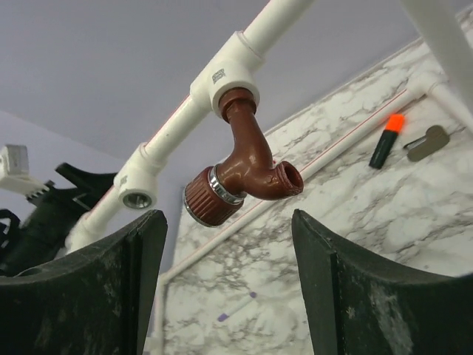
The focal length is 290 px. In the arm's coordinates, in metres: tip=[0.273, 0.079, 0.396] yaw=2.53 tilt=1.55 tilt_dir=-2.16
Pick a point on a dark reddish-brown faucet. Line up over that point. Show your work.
Dark reddish-brown faucet: pixel (217, 192)
Spot straight below the gripper: (469, 326)
Gap right in the image ≈ -0.020 m
Gap up in the image ≈ 0.031 m
Image right, in the arm's axes = (cos(yaw), sin(yaw)) = (cos(2.53), sin(2.53)) = (-0.819, 0.574)
Image up, in the arm's axes = (-sin(yaw), cos(yaw)) = (-0.574, -0.819)
Move = gap right × image right + gap up × image up = -0.020 × (-0.819, 0.574) + 0.031 × (-0.574, -0.819) = (-0.001, -0.037) m
Target = tip + move = (0.273, 0.079) + (-0.001, -0.037) = (0.272, 0.042) m
Distance to move = √((-0.001)² + (-0.037)²) = 0.037 m
Already lined up (within 0.02 m)? 0.037 ≥ 0.02, so no
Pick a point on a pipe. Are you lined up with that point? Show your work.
Pipe: pixel (436, 22)
Spot straight below the gripper: (469, 326)
Gap right in the image ≈ 0.127 m, ignoring height (the point only appears left of the landing spot because of the viewpoint)
Gap up in the image ≈ 0.134 m
Image right, in the arm's axes = (cos(yaw), sin(yaw)) = (cos(2.53), sin(2.53)) = (-0.819, 0.574)
Image up, in the arm's axes = (-sin(yaw), cos(yaw)) = (-0.574, -0.819)
Move = gap right × image right + gap up × image up = 0.127 × (-0.819, 0.574) + 0.134 × (-0.574, -0.819) = (-0.181, -0.037) m
Target = tip + move = (0.273, 0.079) + (-0.181, -0.037) = (0.092, 0.042) m
Distance to move = √((-0.181)² + (-0.037)²) = 0.185 m
Lined up (within 0.02 m)? 0.185 ≥ 0.02, so no
